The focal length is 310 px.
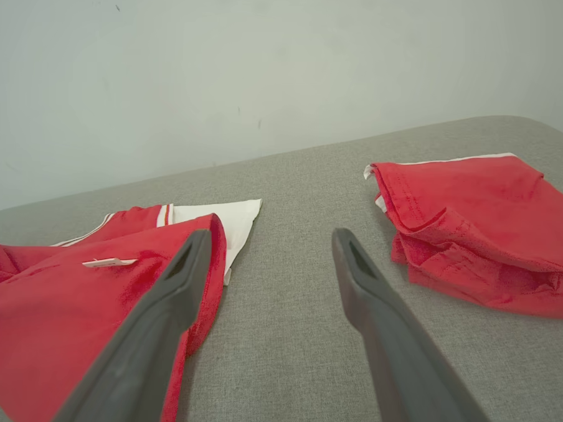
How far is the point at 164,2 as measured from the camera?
477mm

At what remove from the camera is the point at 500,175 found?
0.870 ft

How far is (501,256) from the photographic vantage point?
0.190 meters

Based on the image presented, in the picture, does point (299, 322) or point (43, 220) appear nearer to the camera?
point (299, 322)

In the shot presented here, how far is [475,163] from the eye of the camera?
0.283 metres

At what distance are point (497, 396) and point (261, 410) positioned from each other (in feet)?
0.474

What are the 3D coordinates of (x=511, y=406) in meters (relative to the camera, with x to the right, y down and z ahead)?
(0.135, 0.115, 0.175)

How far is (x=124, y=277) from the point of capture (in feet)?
0.760

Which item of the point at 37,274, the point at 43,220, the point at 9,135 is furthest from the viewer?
the point at 9,135

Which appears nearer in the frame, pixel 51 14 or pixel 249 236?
pixel 249 236

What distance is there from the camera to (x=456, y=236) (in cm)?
19.3

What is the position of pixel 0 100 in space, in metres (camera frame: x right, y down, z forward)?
(-0.551, -0.217, 0.569)

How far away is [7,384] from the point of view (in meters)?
0.221

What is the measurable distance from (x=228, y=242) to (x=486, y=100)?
0.578 metres

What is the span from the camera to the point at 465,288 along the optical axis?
0.203 meters

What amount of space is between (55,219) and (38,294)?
0.762 feet

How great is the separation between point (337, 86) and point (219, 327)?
479mm

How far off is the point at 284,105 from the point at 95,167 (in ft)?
1.428

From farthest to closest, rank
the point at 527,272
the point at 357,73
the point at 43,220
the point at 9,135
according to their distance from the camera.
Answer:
1. the point at 9,135
2. the point at 357,73
3. the point at 43,220
4. the point at 527,272

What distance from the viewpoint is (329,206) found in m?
0.327

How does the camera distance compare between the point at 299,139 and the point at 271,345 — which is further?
the point at 299,139

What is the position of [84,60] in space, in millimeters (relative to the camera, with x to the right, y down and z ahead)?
(-354, -271, 529)

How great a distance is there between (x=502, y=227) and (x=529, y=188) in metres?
0.071
